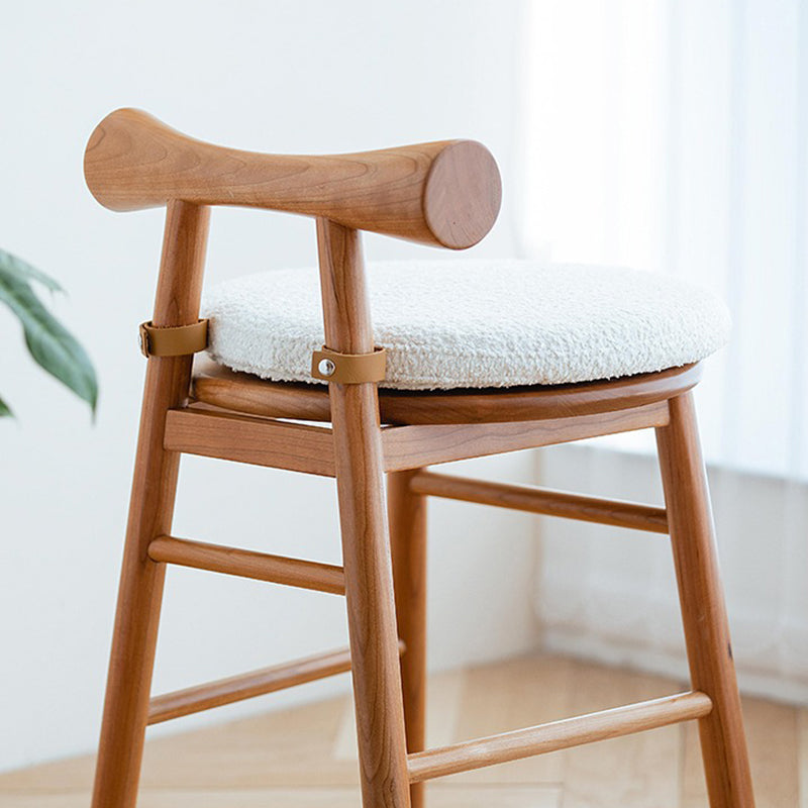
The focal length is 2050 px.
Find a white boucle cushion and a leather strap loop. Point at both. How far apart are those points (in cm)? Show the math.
White boucle cushion: at (474, 324), depth ≈ 139.8 cm
Leather strap loop: at (348, 367), depth ≈ 133.4 cm
Difference across the image ≈ 8.9 cm
Depth difference = 139.8 - 133.4 = 6.4 cm
Distance = √(difference across the image² + depth difference²) = √(8.9² + 6.4²) = 11.0 cm
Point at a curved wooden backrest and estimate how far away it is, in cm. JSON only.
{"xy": [299, 182], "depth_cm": 131.8}
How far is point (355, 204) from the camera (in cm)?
129.2
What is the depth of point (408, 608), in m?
1.814
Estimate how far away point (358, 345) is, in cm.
133.5
